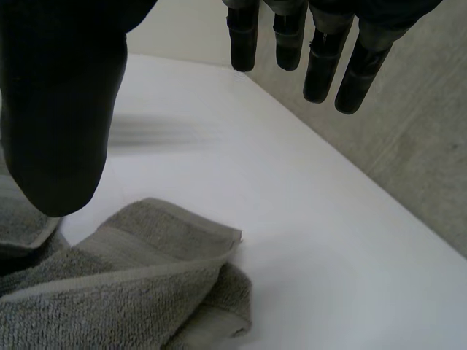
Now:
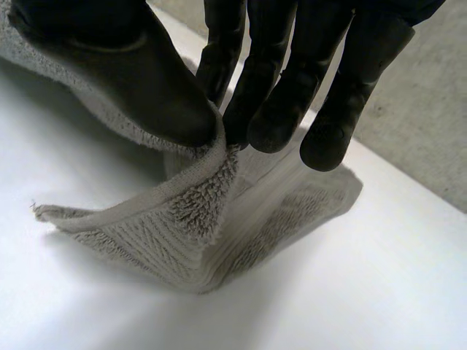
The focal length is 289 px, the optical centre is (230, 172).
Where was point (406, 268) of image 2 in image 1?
out of view
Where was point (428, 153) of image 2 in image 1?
out of view
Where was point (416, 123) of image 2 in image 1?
out of view
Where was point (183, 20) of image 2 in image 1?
[274, 94]
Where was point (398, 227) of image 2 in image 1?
out of view
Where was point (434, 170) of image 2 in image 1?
out of view
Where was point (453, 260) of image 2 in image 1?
out of view
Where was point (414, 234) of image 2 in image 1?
out of view
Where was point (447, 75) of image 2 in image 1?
out of view
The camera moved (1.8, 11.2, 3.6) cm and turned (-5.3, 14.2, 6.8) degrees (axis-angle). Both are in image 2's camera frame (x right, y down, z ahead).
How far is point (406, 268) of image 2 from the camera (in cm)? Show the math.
Same point in image 1: out of view, so can't triangulate
Depth by eye ≈ 35.5 cm
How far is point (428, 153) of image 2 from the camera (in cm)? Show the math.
Same point in image 1: out of view, so can't triangulate
Depth by eye ≈ 53.7 cm
